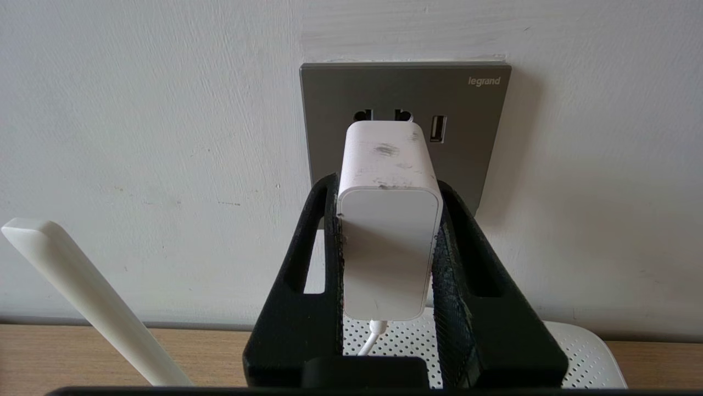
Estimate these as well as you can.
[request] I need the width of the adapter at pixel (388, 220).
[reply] 0.028 metres.
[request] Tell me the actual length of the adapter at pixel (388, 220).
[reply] 0.073 metres.
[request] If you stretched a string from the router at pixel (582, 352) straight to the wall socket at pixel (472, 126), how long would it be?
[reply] 0.156 metres.
